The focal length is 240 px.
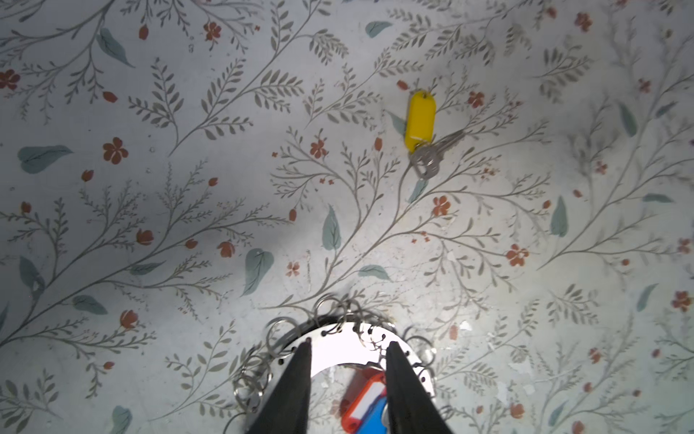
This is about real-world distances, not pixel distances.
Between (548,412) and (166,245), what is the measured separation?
32.3 centimetres

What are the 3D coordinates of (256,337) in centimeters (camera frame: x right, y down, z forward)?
(-6.5, 8.1, 17.6)

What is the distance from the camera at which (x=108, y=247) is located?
169 mm

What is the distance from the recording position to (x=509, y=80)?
209 millimetres

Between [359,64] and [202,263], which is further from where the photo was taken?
[359,64]

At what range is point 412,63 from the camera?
20.0 cm

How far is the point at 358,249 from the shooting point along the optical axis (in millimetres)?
188

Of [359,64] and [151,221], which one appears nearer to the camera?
[151,221]

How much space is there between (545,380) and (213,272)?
276 mm

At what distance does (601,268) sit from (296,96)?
0.954ft

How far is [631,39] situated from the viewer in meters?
0.225

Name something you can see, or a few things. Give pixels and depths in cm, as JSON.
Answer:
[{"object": "yellow-tagged key", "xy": [421, 119], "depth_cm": 19.4}]

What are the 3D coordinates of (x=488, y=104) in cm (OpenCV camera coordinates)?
(12.0, -8.9, 20.6)

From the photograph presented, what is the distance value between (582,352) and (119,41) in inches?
16.88

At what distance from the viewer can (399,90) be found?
198mm

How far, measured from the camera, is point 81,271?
16.6 centimetres

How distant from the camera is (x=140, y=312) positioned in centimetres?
16.9
